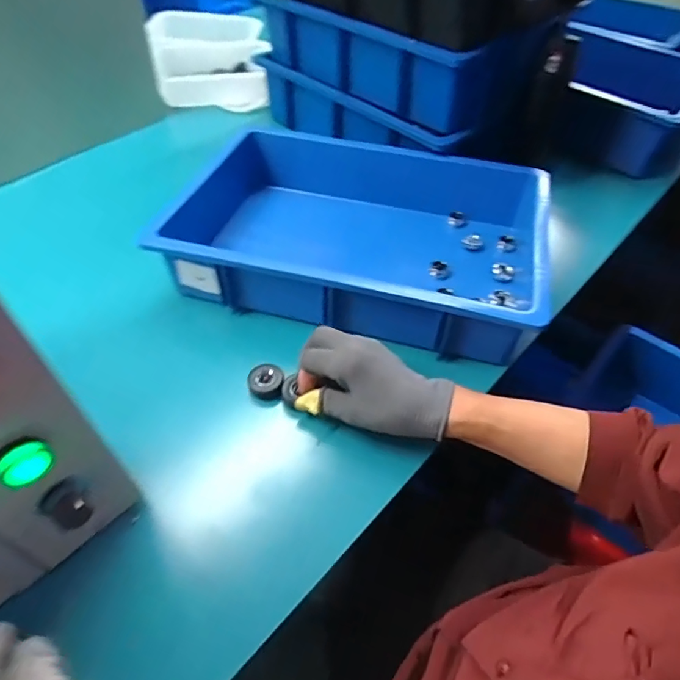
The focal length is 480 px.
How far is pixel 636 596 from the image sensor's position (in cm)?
29.3

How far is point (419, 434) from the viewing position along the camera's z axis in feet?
1.434

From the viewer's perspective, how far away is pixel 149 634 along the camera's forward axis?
0.373 m

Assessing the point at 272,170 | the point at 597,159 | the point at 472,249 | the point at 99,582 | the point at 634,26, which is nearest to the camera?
the point at 99,582

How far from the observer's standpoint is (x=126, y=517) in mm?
420

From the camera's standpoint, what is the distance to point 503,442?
17.24 inches

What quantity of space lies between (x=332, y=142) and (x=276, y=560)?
557mm

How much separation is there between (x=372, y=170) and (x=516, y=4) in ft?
0.868

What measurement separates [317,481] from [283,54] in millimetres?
693

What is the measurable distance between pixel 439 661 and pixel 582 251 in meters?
0.673

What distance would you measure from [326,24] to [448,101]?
21.1 centimetres

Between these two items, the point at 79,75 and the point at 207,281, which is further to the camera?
the point at 79,75

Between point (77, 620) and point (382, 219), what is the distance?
595 mm

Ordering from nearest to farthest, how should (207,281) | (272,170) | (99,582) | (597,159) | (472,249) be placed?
(99,582), (207,281), (472,249), (272,170), (597,159)

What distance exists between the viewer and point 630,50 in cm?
85.1

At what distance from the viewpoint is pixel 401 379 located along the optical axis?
43.9cm

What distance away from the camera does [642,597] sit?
0.288 meters

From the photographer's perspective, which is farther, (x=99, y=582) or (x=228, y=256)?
(x=228, y=256)

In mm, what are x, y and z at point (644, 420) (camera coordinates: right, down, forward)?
(276, 73, 440)

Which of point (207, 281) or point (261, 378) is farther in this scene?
point (207, 281)

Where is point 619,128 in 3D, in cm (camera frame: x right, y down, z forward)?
(46.4, -35.0, 80.3)

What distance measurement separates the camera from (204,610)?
398mm

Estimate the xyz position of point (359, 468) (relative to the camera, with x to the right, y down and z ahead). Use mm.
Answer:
(20, 127, 479)
